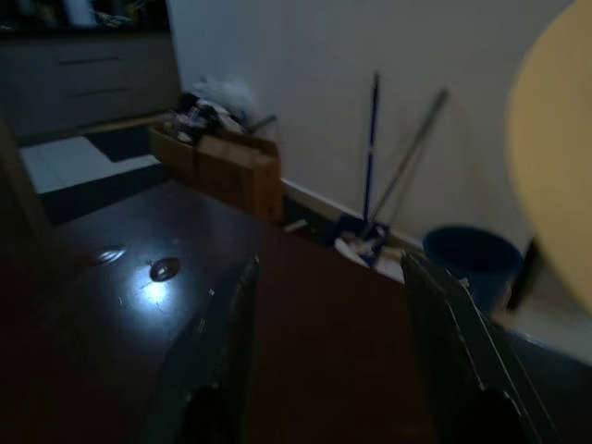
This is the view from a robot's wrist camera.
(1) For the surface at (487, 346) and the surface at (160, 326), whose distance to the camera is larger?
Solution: The surface at (160, 326).
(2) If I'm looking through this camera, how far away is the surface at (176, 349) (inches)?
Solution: Around 2.9 in.
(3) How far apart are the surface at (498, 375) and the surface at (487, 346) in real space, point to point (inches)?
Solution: Estimated: 0.2 in.
